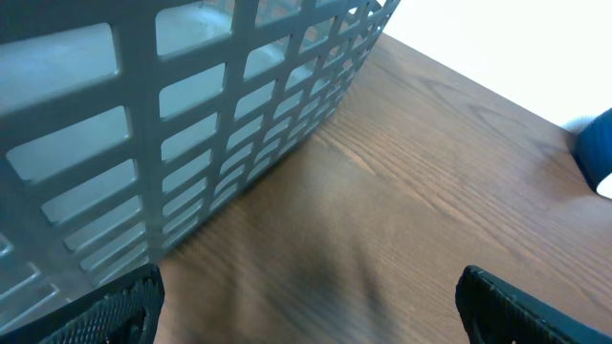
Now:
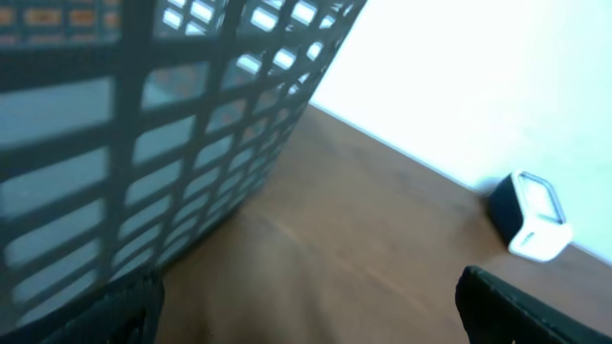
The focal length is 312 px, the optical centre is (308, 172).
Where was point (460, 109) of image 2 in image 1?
[560, 30]
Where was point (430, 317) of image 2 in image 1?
[497, 249]
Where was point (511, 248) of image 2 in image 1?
[598, 189]
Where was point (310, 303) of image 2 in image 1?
[379, 225]
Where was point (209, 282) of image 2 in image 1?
[289, 199]
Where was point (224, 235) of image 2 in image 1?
[299, 160]
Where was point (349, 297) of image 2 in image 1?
[416, 223]
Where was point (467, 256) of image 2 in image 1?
[543, 195]
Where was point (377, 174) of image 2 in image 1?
[450, 106]
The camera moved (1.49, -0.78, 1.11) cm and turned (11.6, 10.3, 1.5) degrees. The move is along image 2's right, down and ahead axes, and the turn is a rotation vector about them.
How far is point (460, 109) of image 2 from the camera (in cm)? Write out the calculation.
Same point in image 1: (560, 30)
Lens distortion: small
With the camera's turn undone = (560, 30) rotated by (-11.6, -10.3, -1.5) degrees = (464, 107)
Shift in x = 464 - 460 = 4 px, too small to triangulate
Estimated depth ~ 54.0 cm
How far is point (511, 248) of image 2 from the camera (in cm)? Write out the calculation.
Same point in image 1: (598, 189)
Lens distortion: small
With the camera's turn undone = (598, 189) rotated by (-11.6, -10.3, -1.5) degrees = (515, 241)
Shift in y = 241 - 248 = -7 px, too small to triangulate
Estimated depth ~ 46.5 cm
